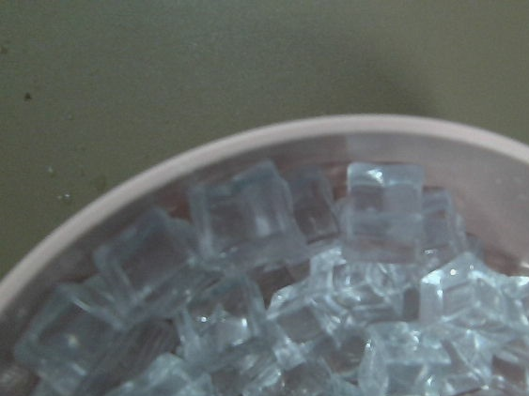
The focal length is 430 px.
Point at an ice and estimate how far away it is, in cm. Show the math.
Pixel: (242, 216)
Endpoints: (198, 238), (292, 206)
Apparent size = √((292 − 198)² + (238 − 206)²) = 99 px
Actual size ≈ 2.6 cm
Depth = focal length × actual size / apparent size = 430 × 2.6 / 99 = 11.3 cm
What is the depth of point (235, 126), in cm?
17.8
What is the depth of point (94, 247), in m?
0.099
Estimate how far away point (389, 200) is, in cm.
12.3
